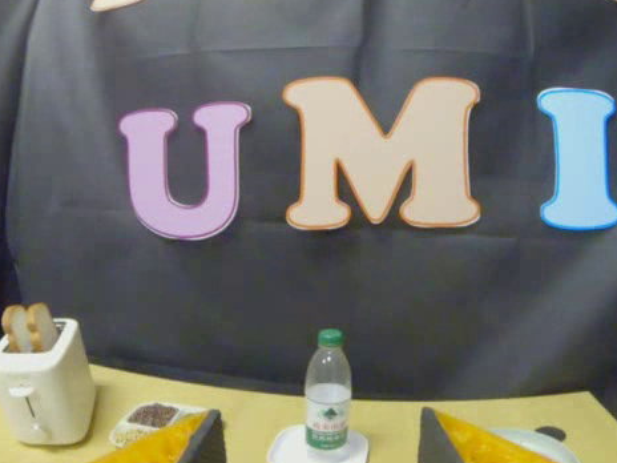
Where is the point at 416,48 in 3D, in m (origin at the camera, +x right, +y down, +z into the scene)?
(0.205, -0.412, 0.764)

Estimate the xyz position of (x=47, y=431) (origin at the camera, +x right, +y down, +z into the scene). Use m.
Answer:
(-0.402, 0.338, 0.502)

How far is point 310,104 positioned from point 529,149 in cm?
43.1

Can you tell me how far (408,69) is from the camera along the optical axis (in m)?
0.77

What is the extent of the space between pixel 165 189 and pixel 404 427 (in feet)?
2.29

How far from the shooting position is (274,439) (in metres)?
0.59

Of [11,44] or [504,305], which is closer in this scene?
[504,305]

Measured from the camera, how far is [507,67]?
28.59 inches

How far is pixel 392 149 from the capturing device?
0.79m

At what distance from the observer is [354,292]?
81.0cm

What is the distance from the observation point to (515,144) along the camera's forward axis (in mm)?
733

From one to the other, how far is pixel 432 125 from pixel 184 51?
1.858 feet

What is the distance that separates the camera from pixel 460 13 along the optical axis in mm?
738

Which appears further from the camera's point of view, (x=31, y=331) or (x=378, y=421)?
(x=378, y=421)

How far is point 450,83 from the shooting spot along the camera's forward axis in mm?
753

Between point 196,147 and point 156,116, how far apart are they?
13.4cm

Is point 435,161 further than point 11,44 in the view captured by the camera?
No

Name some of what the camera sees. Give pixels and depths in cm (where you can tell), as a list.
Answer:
- small dish [156, 418]
- white toaster [41, 391]: 50.1 cm
- white coaster [318, 455]: 53.6 cm
- water bottle [329, 397]
